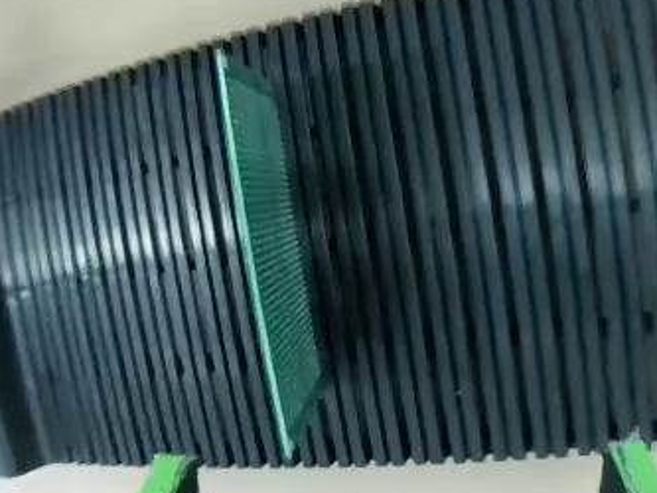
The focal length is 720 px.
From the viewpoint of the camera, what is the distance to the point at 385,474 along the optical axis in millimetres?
286

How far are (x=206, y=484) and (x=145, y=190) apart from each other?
0.453 ft

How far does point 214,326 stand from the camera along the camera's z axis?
0.28 meters

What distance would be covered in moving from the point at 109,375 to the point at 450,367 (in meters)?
0.15

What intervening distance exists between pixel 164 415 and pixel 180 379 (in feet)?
0.06

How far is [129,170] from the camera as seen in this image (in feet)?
0.96

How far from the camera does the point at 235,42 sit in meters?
0.27

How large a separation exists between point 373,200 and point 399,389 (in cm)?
7.1

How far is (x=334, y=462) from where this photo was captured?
0.28 metres

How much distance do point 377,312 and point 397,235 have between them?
0.096 ft

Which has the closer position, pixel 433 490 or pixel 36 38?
pixel 433 490

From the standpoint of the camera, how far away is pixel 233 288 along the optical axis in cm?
28.1

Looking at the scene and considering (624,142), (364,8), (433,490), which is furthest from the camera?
(433,490)

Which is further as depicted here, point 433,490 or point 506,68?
point 433,490

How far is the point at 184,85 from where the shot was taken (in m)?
0.28

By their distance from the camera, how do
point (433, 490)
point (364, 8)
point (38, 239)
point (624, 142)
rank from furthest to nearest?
point (38, 239), point (433, 490), point (364, 8), point (624, 142)

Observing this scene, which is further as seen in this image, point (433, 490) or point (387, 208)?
point (433, 490)

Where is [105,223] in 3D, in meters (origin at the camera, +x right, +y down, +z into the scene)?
(-0.096, -0.010, 0.299)

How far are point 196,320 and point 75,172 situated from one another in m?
0.09

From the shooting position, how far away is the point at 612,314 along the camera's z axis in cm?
22.9

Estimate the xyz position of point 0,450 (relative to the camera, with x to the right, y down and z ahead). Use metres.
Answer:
(-0.161, 0.097, 0.314)

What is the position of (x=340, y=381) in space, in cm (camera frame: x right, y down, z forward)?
(0.4, 5.1, 26.9)

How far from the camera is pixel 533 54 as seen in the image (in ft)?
0.75
